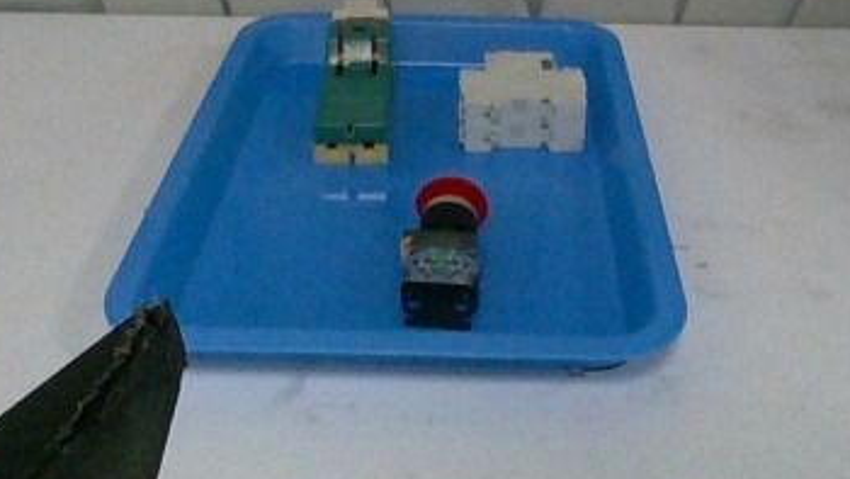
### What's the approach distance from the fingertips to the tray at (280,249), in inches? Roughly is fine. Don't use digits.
Thirteen inches

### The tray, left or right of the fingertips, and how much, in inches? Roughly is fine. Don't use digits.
Left by four inches

